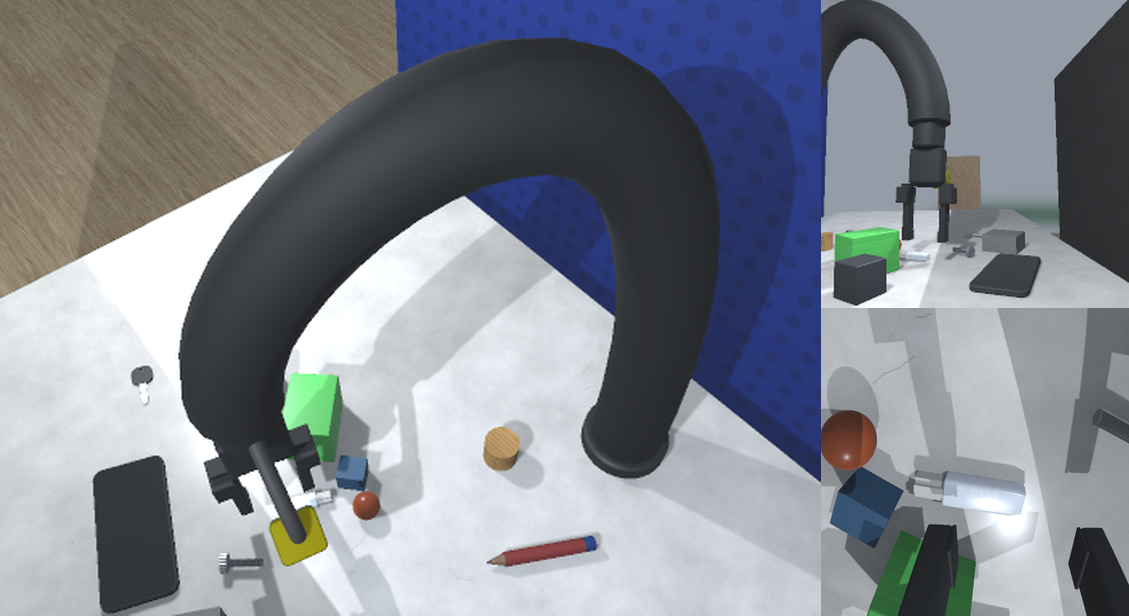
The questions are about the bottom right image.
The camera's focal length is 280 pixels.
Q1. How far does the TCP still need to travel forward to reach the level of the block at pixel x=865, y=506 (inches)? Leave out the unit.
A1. 0.4

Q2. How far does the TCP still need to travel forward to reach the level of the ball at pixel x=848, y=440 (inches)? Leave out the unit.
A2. 0.3

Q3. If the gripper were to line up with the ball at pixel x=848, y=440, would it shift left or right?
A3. left

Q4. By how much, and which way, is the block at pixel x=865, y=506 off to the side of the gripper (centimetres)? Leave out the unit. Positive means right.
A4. -7.1

